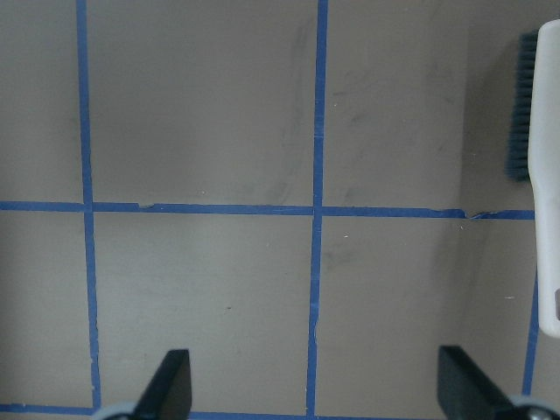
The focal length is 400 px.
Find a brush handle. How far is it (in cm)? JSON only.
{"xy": [545, 102], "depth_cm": 35.7}
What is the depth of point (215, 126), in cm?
42.0
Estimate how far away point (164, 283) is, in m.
0.445
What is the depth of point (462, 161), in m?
0.417
